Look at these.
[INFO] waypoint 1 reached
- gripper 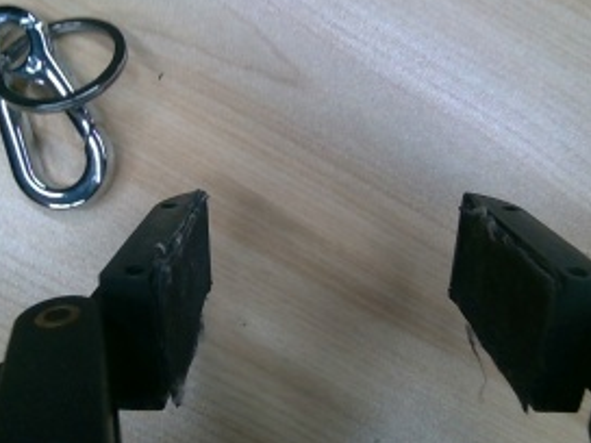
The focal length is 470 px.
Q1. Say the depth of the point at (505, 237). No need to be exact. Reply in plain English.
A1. The point at (505, 237) lies at roughly 8 centimeters from the camera.

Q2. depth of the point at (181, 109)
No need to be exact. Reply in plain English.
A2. The camera's distance to the point at (181, 109) comes out to 12 centimeters.

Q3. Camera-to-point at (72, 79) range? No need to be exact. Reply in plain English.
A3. The camera sees the point at (72, 79) at a depth of 11 centimeters.

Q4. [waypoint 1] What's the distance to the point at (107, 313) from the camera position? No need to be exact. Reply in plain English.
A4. The point at (107, 313) lies at roughly 7 centimeters from the camera.

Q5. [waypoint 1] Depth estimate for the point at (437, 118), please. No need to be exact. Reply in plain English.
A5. Along the camera's viewing axis, the point at (437, 118) is 12 centimeters out.

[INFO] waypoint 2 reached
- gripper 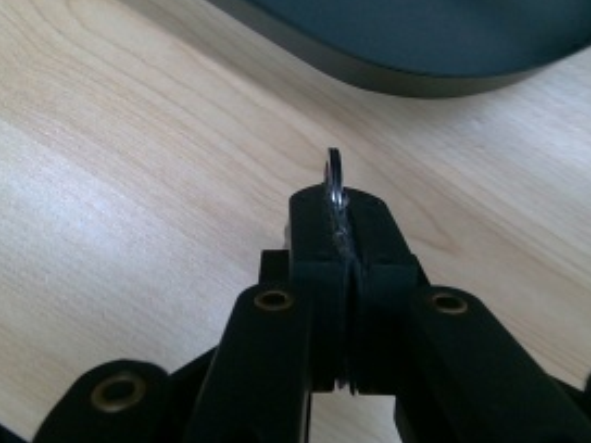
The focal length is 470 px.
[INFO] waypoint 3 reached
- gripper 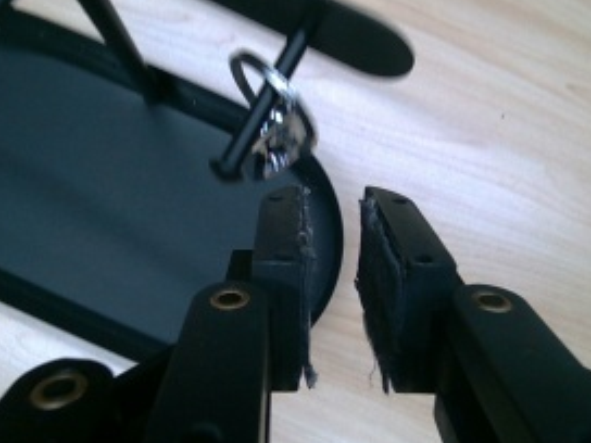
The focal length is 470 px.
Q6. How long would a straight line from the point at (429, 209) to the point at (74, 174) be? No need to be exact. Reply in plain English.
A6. The vector from the point at (429, 209) to the point at (74, 174) has a length of 22 centimeters.

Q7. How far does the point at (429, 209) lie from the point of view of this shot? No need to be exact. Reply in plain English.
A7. Seen from the camera, the point at (429, 209) lies at a depth of 30 centimeters.

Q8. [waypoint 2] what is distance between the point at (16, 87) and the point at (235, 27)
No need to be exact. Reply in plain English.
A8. The direct distance between the point at (16, 87) and the point at (235, 27) works out to 8 centimeters.

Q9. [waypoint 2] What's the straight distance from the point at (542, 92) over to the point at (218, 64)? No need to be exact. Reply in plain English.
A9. Taking depth into account, the point at (542, 92) and the point at (218, 64) are 11 centimeters apart.

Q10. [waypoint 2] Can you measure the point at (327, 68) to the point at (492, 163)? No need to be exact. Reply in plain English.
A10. The point at (327, 68) and the point at (492, 163) sit about 6 centimeters from each other.

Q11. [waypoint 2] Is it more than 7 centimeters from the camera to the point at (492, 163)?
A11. yes

